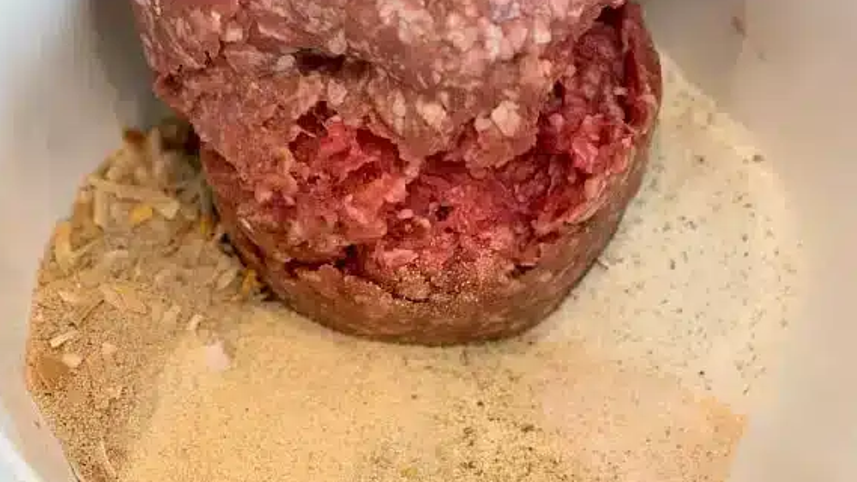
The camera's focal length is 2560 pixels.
### What's the spatial distance between the spice mixture seen at (413, 430) and the raw ground beef seen at (404, 32), in centimetres? Number only.
8.6

### how far away is the spice mixture from the camera in this shot
Answer in centimetres. Number only.
53.5

